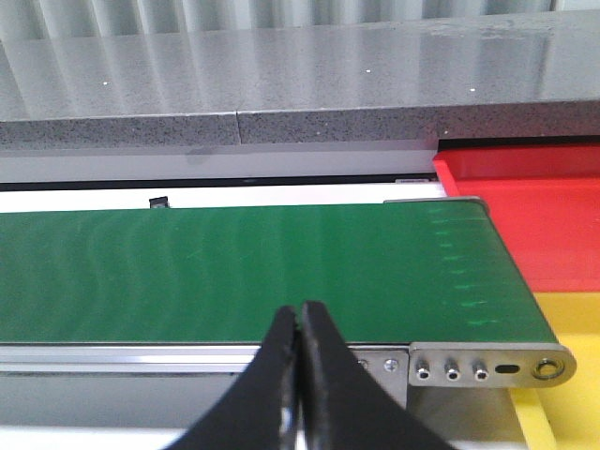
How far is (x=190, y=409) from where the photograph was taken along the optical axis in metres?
0.276

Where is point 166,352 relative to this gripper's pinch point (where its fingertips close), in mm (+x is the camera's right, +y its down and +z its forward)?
(-74, 44, 137)

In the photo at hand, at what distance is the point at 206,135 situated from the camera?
528mm

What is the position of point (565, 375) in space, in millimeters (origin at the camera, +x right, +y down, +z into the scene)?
(135, 81, 234)

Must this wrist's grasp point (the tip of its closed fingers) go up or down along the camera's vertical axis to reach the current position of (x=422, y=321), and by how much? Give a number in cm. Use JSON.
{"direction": "down", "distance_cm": 2.6}

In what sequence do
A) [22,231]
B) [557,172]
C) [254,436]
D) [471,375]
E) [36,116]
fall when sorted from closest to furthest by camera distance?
[254,436], [471,375], [22,231], [557,172], [36,116]

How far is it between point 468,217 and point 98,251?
0.270 metres

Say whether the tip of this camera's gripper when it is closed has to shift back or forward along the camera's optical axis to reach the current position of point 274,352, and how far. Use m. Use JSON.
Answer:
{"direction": "back", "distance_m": 0.028}

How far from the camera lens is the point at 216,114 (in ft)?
1.688

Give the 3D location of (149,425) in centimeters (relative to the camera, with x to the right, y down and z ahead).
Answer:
(-9.1, 13.1, 28.8)

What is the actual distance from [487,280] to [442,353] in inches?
2.63

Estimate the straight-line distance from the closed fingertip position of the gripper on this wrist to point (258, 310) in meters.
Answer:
0.157

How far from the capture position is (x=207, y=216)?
370 millimetres

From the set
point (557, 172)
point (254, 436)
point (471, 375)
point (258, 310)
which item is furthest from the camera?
point (557, 172)

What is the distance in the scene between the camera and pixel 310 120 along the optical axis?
50.6cm

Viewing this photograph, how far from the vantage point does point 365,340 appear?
0.798 ft

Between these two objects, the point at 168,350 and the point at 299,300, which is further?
the point at 299,300

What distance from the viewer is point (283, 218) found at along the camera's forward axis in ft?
1.173

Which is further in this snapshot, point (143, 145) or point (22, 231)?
point (143, 145)

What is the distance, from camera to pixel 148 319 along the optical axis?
0.271 metres

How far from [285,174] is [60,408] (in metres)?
0.355

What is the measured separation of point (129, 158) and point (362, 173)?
0.287m

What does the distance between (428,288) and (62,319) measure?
21.8cm

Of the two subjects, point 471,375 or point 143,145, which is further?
point 143,145

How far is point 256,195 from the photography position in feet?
1.792

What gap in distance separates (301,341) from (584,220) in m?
0.444

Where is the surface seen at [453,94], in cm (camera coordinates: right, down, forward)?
(17.2, -13.2, 51.2)
